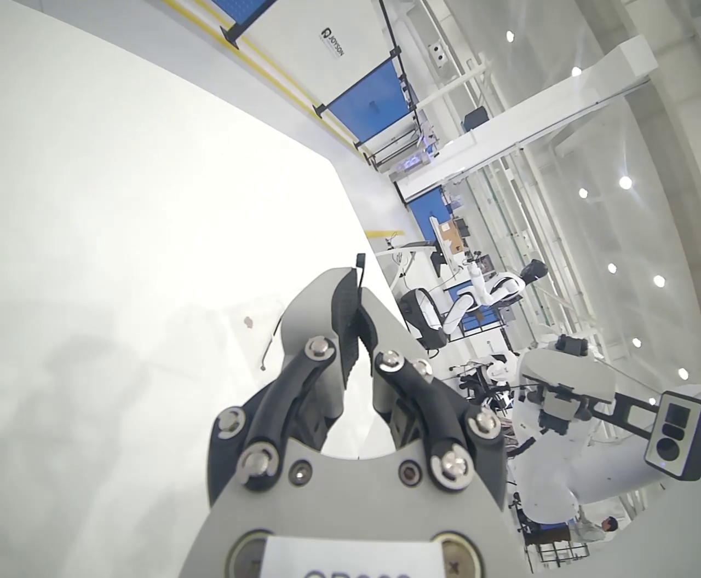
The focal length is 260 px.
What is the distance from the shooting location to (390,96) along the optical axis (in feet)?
11.574

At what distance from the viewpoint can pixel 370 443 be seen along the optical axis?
42.0 centimetres

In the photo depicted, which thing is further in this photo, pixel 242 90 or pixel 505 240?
pixel 505 240

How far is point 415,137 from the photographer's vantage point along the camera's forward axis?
193.65 inches

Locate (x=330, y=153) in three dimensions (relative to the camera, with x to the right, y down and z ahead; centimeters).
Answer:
(-32.4, -164.6, 314.0)

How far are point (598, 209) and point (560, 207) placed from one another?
68.1 centimetres

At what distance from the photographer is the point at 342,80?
9.411ft

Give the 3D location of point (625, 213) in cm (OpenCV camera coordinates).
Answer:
(439.8, -124.0, 398.8)

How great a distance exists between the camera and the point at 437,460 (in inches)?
2.41

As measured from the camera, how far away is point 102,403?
16.0 centimetres

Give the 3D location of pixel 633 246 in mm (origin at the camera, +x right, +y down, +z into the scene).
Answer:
(4667, -719, 4101)

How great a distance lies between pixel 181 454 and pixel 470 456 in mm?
221

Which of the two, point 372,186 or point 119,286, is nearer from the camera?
point 119,286

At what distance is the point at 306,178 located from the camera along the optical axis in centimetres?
60.0

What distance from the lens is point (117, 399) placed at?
168mm

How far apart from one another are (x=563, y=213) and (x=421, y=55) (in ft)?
13.266

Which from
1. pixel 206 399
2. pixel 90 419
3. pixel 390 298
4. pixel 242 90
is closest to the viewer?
pixel 90 419

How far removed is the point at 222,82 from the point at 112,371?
2.279m

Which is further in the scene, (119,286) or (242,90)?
(242,90)

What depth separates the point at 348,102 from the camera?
3.335 m

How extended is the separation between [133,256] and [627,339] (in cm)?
747.5

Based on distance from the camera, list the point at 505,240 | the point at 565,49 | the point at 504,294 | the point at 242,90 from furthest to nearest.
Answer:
the point at 505,240, the point at 565,49, the point at 504,294, the point at 242,90

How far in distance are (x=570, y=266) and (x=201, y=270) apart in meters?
6.928
